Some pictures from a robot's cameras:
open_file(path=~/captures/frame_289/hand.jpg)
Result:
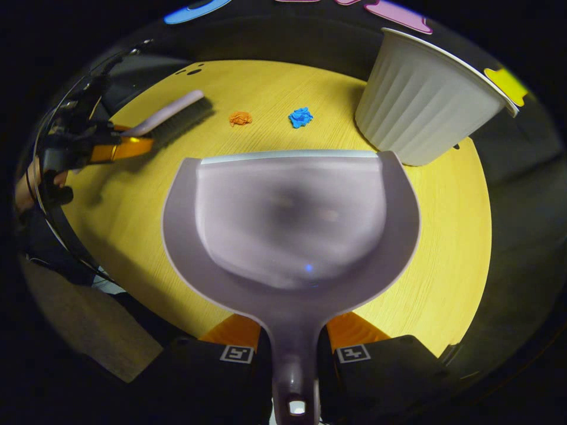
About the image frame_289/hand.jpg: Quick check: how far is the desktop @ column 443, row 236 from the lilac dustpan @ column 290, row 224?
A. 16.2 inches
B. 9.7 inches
B
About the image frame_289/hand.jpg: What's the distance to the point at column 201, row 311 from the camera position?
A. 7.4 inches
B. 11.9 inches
A
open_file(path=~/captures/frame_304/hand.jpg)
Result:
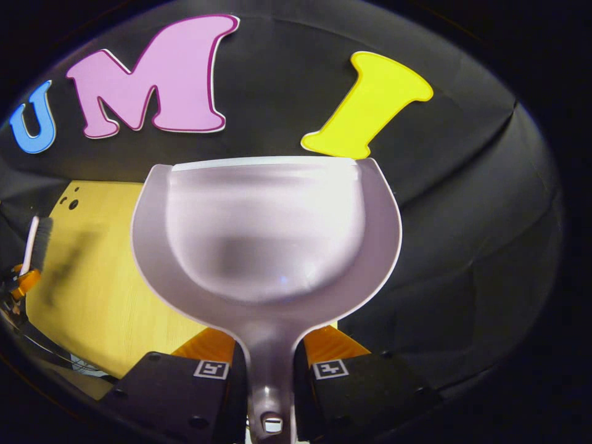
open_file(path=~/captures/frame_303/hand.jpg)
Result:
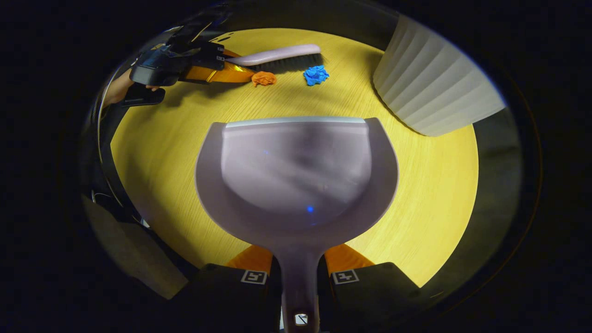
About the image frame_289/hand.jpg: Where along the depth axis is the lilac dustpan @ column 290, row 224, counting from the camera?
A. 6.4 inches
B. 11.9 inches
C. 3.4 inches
A
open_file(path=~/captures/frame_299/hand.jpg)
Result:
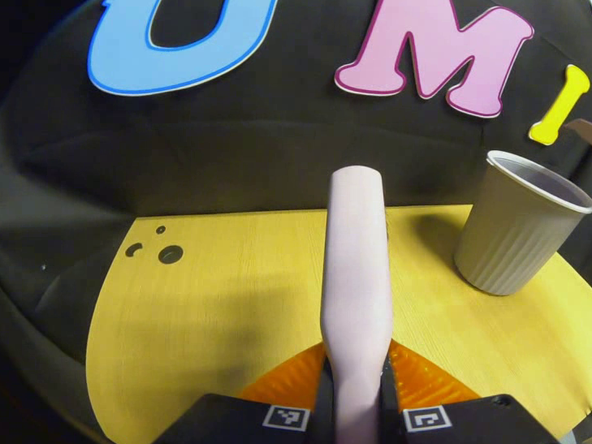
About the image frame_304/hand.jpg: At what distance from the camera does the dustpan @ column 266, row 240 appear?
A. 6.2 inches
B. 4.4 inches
A
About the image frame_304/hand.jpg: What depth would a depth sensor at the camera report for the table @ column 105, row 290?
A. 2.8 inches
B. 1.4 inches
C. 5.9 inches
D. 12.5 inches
D
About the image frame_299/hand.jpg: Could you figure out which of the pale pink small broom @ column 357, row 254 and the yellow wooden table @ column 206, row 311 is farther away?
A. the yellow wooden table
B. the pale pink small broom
A
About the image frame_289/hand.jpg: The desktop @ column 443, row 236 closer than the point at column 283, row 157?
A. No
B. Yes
A
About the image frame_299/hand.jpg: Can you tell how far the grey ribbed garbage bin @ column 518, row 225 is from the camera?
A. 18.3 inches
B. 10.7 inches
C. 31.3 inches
B
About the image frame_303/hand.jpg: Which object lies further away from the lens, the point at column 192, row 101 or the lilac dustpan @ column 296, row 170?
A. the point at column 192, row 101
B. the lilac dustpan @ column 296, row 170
A
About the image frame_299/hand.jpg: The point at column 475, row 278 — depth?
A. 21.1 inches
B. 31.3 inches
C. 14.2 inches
C
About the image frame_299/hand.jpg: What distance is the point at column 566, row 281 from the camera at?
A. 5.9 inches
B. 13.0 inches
B
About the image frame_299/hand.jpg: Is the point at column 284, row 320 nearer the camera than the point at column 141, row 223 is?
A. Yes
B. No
A
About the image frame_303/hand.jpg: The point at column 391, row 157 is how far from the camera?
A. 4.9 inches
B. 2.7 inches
A
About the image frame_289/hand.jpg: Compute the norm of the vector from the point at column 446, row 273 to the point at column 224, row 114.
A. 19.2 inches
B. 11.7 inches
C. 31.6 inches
A
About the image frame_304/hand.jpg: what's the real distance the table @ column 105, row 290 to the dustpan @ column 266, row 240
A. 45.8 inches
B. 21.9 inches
B
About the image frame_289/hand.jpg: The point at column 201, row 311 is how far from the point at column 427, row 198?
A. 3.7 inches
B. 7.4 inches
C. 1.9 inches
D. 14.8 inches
D
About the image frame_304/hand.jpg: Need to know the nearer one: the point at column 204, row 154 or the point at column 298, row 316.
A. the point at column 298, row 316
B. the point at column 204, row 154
A
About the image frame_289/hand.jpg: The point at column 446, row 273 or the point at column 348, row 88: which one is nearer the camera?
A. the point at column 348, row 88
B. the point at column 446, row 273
B
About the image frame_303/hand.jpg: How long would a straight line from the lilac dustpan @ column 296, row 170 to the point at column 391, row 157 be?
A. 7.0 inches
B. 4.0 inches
B
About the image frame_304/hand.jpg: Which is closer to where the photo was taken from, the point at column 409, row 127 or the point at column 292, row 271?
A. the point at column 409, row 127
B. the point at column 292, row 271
B
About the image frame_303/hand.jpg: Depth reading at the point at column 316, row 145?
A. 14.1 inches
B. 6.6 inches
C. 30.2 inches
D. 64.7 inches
B
